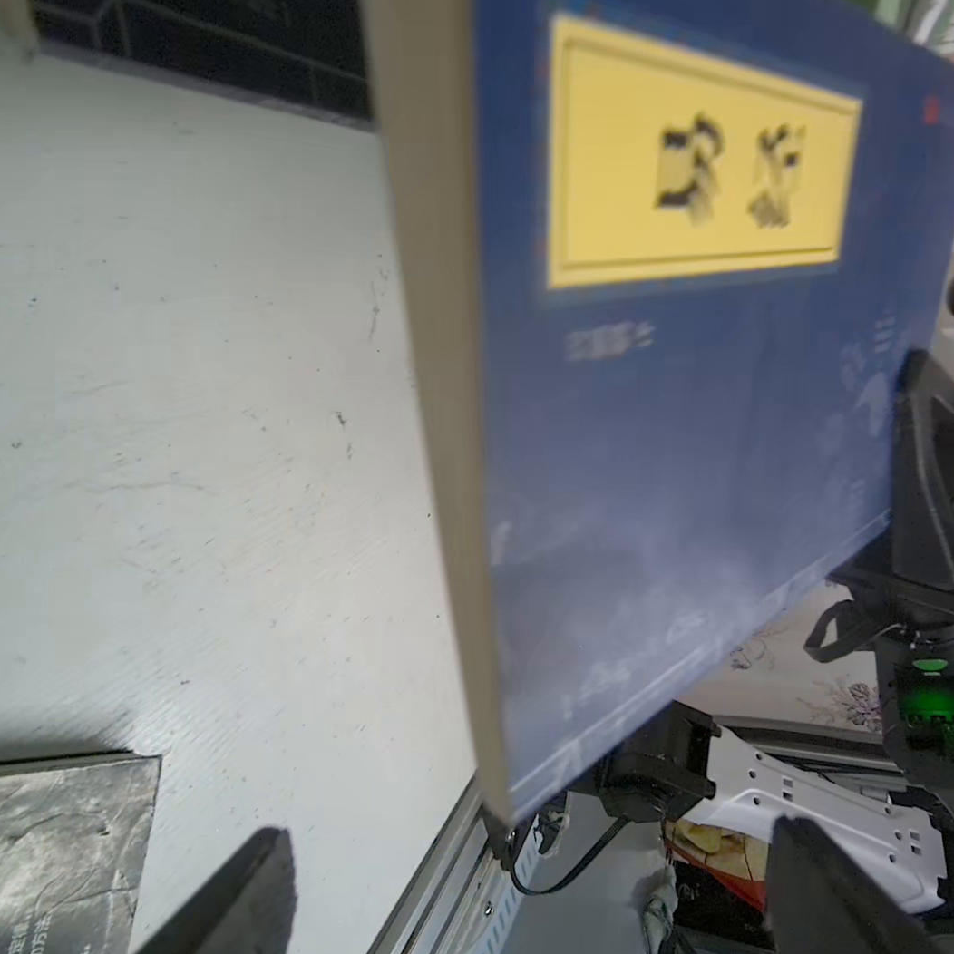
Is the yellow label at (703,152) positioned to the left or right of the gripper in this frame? right
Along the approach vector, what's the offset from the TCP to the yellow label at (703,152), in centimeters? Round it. 5cm
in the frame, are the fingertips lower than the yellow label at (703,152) yes
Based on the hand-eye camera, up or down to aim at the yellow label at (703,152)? up
